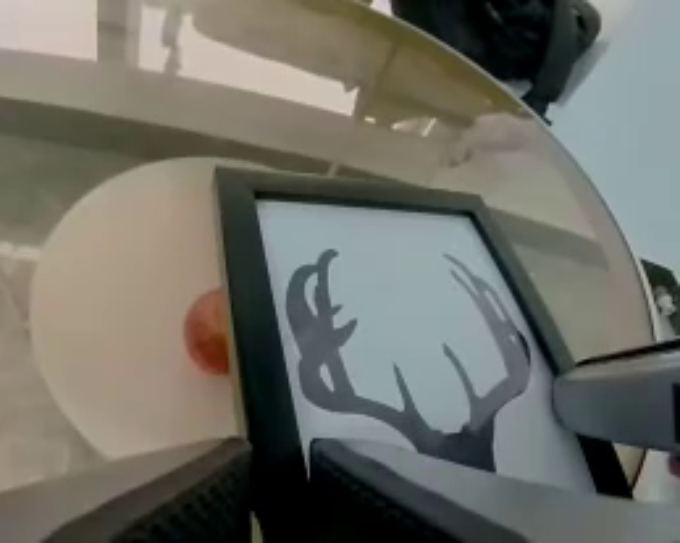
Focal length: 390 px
At what distance from the camera does the point at [515, 82] appear?
26.1 in
At what distance from the camera does the point at [450, 386] appear?
5.9 in
At what distance from the camera does the point at [318, 368] appear?
5.1 in
At what distance from the camera does the point at [376, 69] appear?
19.5 in
